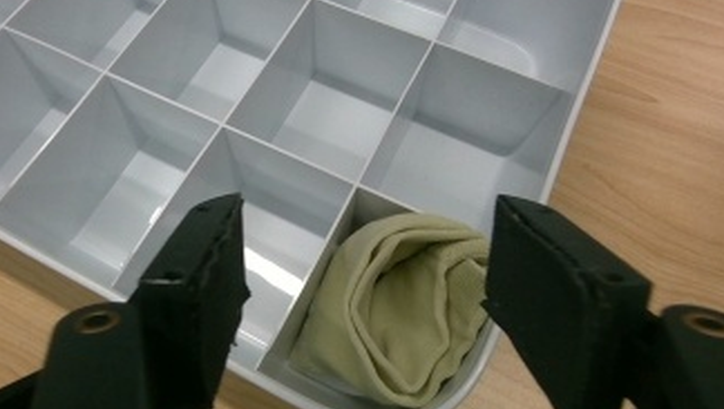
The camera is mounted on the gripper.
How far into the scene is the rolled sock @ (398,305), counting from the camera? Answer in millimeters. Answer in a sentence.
The z-distance from the camera to the rolled sock @ (398,305) is 174 millimeters.

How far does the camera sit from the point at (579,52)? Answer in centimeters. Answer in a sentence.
Measured from the camera, the point at (579,52) is 23.6 centimeters away.

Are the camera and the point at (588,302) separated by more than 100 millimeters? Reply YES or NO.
NO.

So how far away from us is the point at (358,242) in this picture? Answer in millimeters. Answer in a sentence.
Relative to the camera, the point at (358,242) sits at a depth of 174 millimeters.

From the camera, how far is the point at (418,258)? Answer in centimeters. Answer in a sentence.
From the lens, the point at (418,258) is about 17.3 centimeters away.

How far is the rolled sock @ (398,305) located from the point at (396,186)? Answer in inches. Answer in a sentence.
Between the rolled sock @ (398,305) and the point at (396,186), the distance is 3.4 inches.

